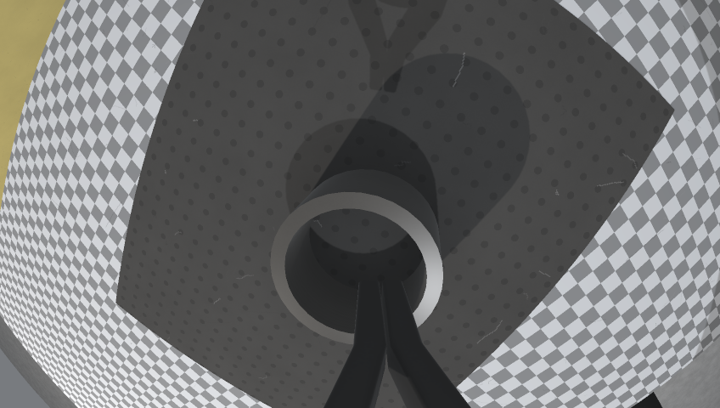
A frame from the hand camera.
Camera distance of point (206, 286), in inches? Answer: Depth: 10.6 in.
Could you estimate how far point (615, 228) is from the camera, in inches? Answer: Depth: 8.0 in.
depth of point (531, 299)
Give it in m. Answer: I'd say 0.228 m.
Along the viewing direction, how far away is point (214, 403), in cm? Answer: Somewhere near 32.1 cm.
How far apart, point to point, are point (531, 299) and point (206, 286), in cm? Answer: They're about 24.4 cm apart.
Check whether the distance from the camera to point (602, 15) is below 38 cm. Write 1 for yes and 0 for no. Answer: 1
